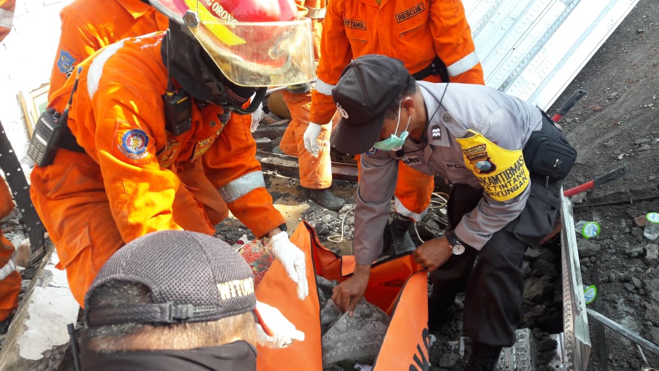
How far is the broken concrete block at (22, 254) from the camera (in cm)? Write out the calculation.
Edges: (26, 238), (24, 267)
Actual span ≈ 23.5 cm
Span in the image = √((26 - 24)² + (267 - 238)²) = 29 px
Focal length ≈ 470 px
Depth = focal length · actual span / span in the image = 470 · 23.5 / 29 = 380.9 cm
